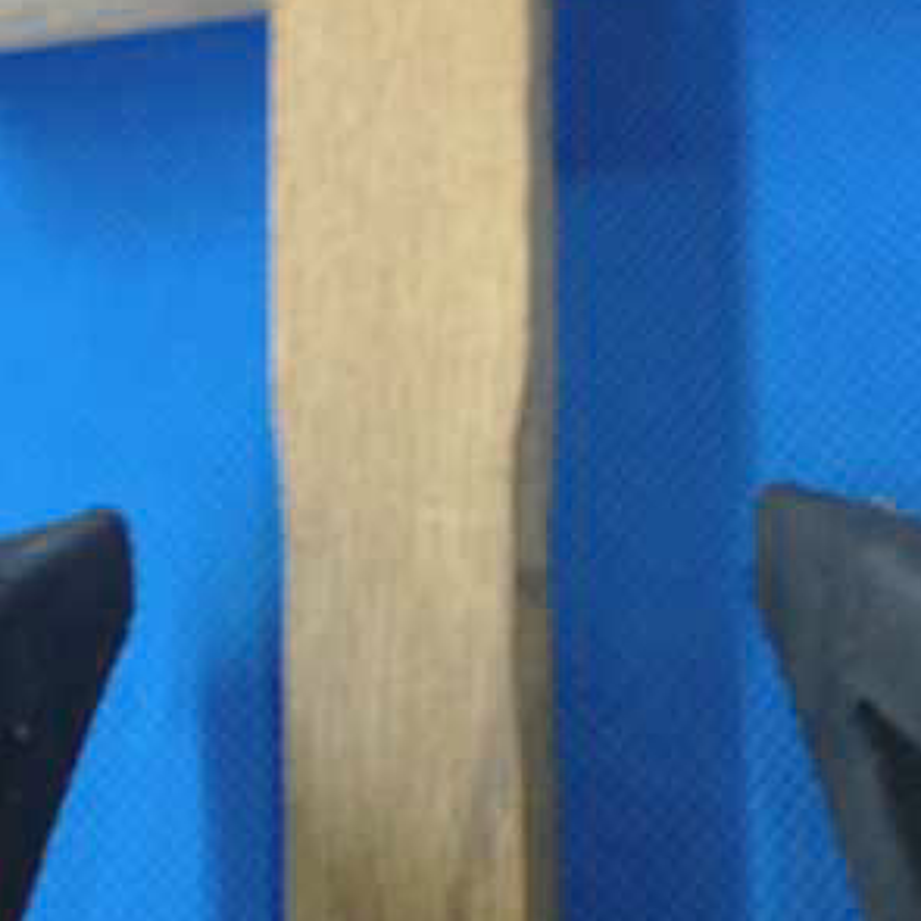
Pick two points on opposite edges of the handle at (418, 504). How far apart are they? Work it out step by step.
Real size ~ 1.7 cm
Opposite edges: (283, 506), (548, 504)
Size in the image = sqrt((548 - 283)**2 + (506 - 504)**2) = 265 px
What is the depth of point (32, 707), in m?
0.127
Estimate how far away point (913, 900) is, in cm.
12.3
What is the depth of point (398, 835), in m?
0.122
